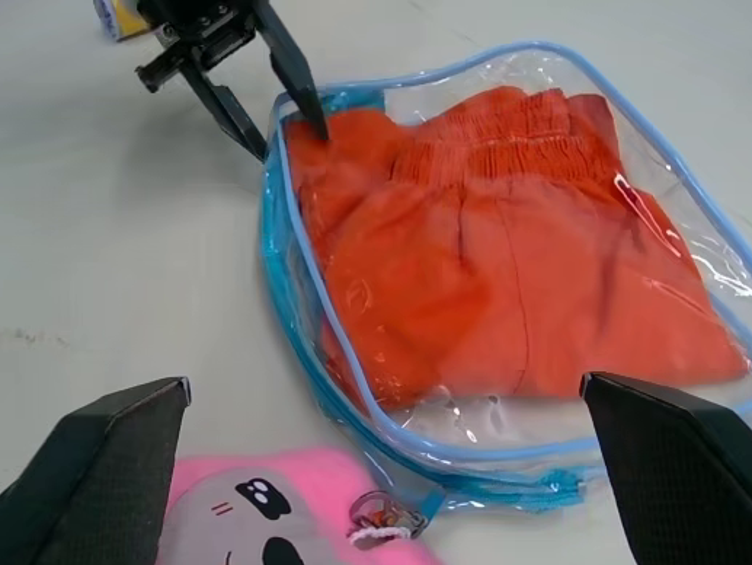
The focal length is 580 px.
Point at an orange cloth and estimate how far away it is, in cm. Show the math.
Location: (493, 258)
Endpoints: (325, 278), (673, 225)
Size in pixels = √((673 − 325)² + (278 − 225)²) = 352 px
True size ≈ 16.6 cm
Depth = focal length × true size ÷ size in pixels = 580 × 16.6 ÷ 352 = 27.4 cm
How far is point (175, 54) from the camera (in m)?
0.29
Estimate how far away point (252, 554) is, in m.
0.14
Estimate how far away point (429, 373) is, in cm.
22.3
